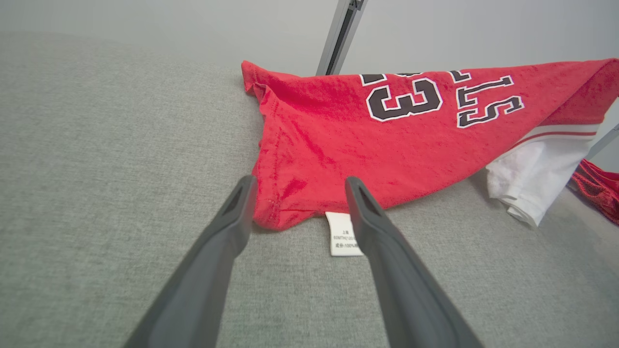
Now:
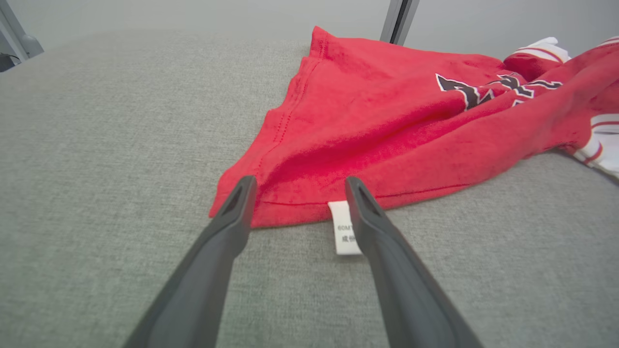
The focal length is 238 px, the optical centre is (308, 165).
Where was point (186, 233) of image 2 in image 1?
[74, 249]
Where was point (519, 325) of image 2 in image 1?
[363, 324]
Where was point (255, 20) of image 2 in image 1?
[198, 39]
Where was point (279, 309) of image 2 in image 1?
hidden
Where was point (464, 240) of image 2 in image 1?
[332, 255]
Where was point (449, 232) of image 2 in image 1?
[321, 249]
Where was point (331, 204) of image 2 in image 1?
hidden
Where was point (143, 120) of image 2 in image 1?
[47, 135]
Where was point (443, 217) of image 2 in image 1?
[319, 236]
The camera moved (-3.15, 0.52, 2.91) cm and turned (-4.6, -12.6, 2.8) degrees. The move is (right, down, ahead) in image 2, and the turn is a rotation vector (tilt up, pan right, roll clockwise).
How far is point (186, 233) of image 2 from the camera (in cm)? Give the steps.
In image 1: (74, 249)
Lens distortion: too large to triangulate
Depth by eye: about 12.0 cm
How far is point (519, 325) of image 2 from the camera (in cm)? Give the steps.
In image 1: (363, 324)
Lens distortion: too large to triangulate
Depth by eye: about 10.3 cm
